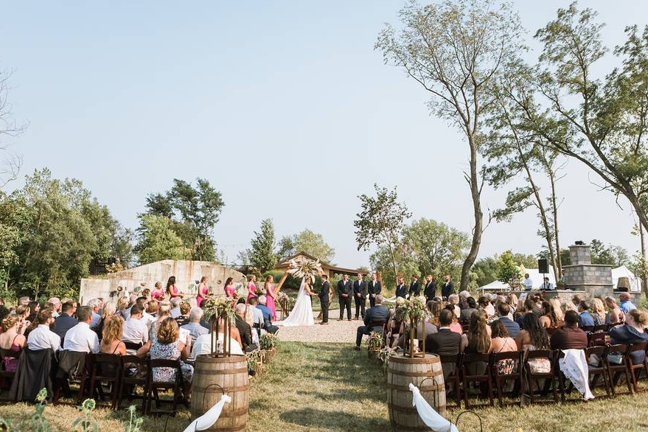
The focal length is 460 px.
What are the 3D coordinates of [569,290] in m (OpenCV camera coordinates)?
(9.24, 2.82, 17.66)

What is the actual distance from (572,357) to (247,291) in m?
9.14

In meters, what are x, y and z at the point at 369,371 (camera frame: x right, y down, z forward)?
(0.85, 2.89, 8.66)

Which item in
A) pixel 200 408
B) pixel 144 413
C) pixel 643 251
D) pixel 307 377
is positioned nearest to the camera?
pixel 200 408

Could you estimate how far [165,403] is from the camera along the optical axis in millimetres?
6227

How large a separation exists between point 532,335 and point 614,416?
1.50m

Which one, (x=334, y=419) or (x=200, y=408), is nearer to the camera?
(x=200, y=408)

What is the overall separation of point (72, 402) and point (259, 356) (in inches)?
127

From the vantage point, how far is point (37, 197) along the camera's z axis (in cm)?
3305

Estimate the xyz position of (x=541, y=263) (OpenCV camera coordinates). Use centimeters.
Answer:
(1083, 237, 2333)

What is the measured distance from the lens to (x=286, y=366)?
898 centimetres

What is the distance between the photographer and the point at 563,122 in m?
20.7

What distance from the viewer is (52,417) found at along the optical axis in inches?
213

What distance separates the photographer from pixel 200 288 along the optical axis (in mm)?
12530

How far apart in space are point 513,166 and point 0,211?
24.3 m

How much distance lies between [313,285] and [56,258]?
1849 centimetres

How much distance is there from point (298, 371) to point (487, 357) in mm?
3739

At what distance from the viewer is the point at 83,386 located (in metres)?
6.05

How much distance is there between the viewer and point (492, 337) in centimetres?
665

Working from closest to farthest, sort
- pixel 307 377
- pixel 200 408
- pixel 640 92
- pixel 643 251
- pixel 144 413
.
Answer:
pixel 200 408 < pixel 144 413 < pixel 307 377 < pixel 640 92 < pixel 643 251

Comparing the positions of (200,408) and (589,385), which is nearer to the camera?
(200,408)

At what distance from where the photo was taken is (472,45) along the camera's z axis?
2031cm
